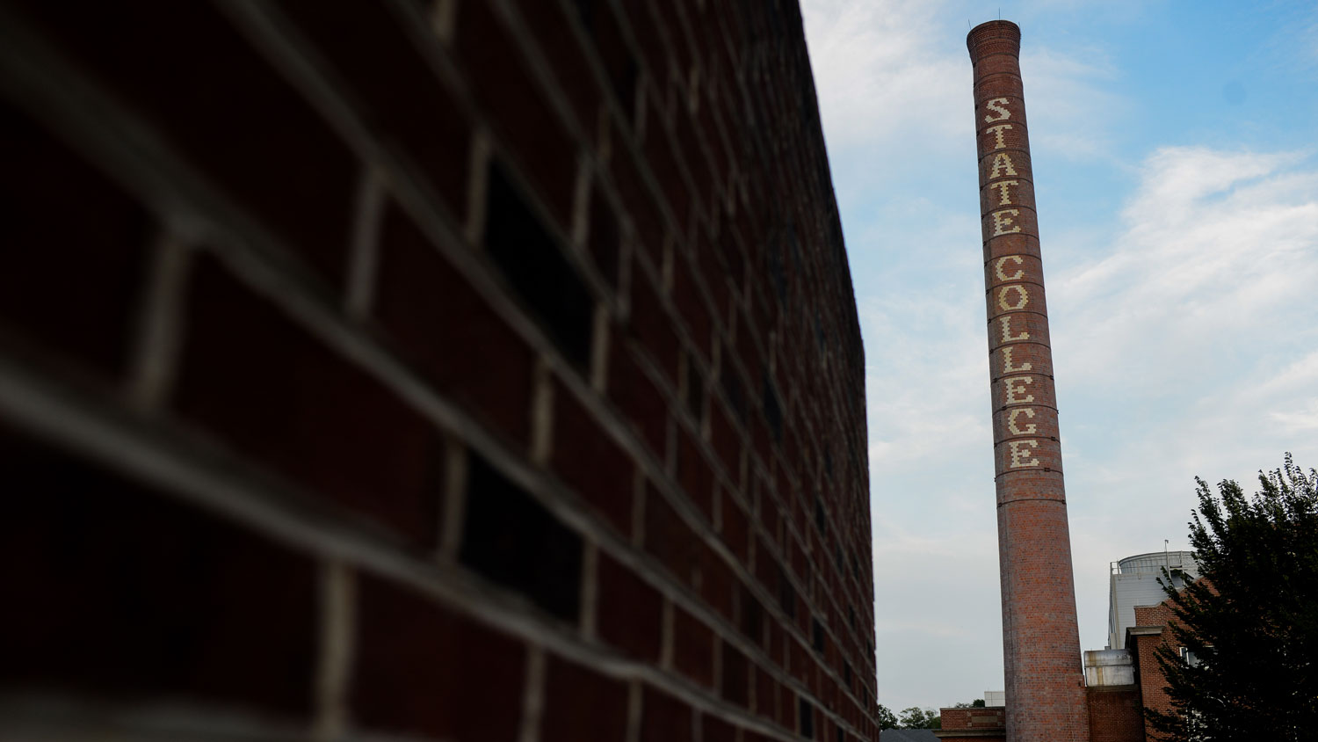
Q: Is the distance from the camera to the surface at (13, 275) greater than the distance to the surface at (337, 552)? Return a boolean.
A: false
Q: distance camera the surface at (278, 411)
Report lengths in metres. No need to be exact. Answer in a sentence.
A: The depth is 0.52 m.
Q: I want to know how far the red brick located at (305, 409) is from the camera. Report lengths in metres. No need to be exact. Tell me briefly.
A: 0.54 m, roughly.
Q: Please verify whether the lens is less than 1 m from the surface at (273, 50). Return a boolean.
A: true
Q: Determine the distance from the surface at (13, 275) to the red brick located at (305, 409). Report lengths in metres. No need to be exact. Tell me briefly.
A: ~0.14 m
Q: how far apart the surface at (337, 552) and the surface at (278, 411)
Report lengths in metres. No need to be exact. Tell me briefly.
A: Just about 0.07 m.
